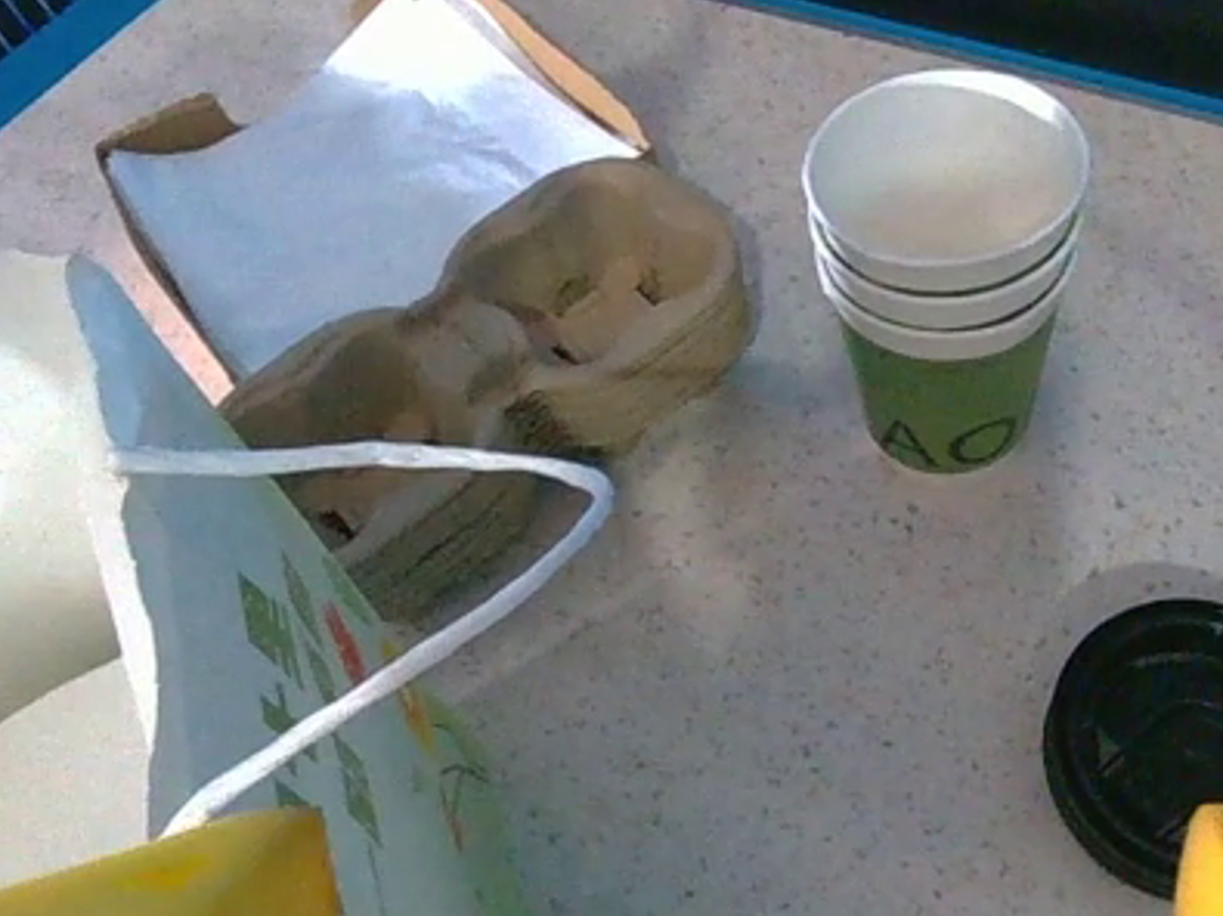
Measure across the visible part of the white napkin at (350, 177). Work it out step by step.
Real span: about 20.0 cm
Endpoints: (174, 279), (534, 73)
Apparent span = sqrt((534 - 174)^2 + (279 - 73)^2) = 415 px
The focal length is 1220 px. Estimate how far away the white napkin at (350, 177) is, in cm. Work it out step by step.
Depth = focal length * real span / apparent span = 1220 * 20.0 / 415 = 58.8 cm
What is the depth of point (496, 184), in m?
0.57
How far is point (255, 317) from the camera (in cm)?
53.8
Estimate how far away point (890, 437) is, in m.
0.46
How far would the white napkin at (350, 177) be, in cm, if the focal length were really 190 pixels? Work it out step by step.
Depth = focal length * real span / apparent span = 190 * 20.0 / 415 = 9.2 cm
